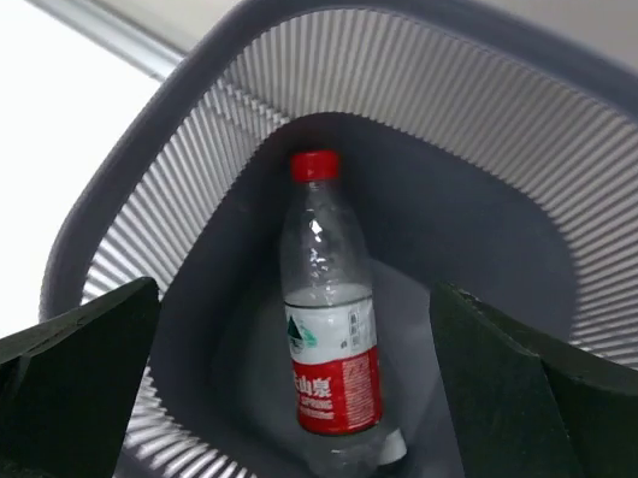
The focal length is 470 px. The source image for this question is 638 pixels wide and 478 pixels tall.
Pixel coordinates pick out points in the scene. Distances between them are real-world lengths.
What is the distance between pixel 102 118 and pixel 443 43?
1.378 feet

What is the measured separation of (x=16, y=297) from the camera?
0.445 meters

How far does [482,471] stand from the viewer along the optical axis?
10.5 cm

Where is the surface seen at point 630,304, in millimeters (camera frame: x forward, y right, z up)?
(238, 156, -33)

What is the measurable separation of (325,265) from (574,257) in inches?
6.16

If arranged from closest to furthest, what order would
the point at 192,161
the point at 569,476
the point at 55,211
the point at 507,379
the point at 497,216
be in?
1. the point at 569,476
2. the point at 507,379
3. the point at 192,161
4. the point at 497,216
5. the point at 55,211

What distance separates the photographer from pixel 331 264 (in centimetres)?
33.5

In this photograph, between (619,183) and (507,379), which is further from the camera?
(619,183)

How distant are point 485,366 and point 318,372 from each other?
23.6 centimetres

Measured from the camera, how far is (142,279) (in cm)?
14.2

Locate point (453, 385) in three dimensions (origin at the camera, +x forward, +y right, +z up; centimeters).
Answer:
(12.6, 3.5, -3.9)

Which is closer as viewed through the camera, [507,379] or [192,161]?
[507,379]

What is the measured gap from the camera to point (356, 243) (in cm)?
35.0

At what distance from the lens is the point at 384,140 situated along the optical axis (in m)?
0.320

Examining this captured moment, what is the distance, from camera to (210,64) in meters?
0.199

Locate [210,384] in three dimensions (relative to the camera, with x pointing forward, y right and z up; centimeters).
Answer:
(36.8, -8.5, -11.3)

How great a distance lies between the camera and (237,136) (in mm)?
249

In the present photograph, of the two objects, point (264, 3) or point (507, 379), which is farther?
point (264, 3)

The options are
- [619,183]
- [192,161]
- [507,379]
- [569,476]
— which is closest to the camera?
[569,476]

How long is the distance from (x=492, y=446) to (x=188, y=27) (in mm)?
557

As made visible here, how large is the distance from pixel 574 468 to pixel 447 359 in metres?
0.064

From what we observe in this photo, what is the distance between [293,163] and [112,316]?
221mm

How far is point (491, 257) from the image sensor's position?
1.140ft
